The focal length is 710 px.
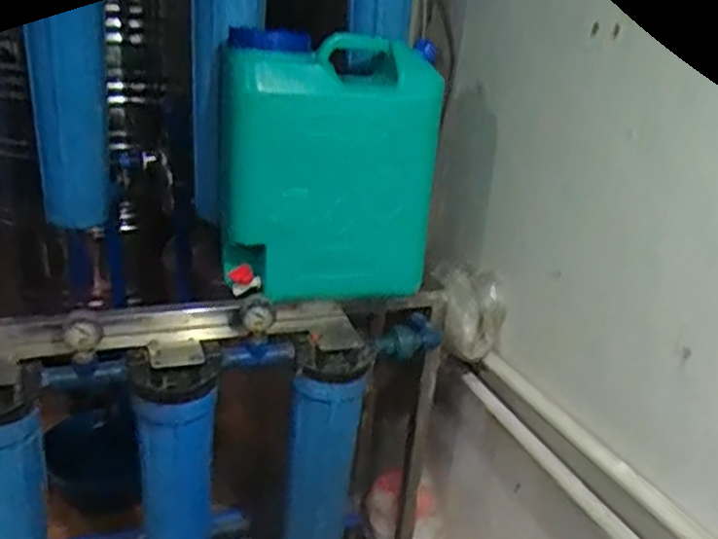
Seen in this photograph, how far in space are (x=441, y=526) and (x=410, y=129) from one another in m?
0.860

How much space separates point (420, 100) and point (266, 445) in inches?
32.62

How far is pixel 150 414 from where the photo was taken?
104.0 cm

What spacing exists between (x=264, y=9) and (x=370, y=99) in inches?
10.14

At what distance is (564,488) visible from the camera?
1.104 meters

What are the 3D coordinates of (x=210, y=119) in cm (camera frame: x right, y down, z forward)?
(-24.7, -25.0, 118.5)

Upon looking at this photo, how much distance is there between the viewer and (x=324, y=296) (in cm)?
114.5

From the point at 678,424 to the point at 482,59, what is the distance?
0.721 m

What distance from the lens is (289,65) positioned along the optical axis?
1.037 m

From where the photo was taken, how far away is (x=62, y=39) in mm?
1051

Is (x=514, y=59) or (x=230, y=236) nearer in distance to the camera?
(x=230, y=236)

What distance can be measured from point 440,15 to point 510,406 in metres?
0.725

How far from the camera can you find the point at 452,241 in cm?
138.3

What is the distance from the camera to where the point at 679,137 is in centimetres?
87.9

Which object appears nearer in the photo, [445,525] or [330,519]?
[330,519]

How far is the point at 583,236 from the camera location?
3.439 feet

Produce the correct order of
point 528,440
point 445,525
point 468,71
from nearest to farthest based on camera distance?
point 528,440
point 468,71
point 445,525

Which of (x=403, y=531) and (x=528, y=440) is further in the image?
(x=403, y=531)

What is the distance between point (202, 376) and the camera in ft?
3.376

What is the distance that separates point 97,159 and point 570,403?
0.875 metres

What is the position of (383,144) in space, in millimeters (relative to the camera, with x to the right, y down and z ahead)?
(37, -188, 1072)

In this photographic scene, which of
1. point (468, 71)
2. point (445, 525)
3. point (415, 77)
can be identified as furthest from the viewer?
point (445, 525)

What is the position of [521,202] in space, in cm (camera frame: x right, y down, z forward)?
(27.3, -11.2, 119.1)
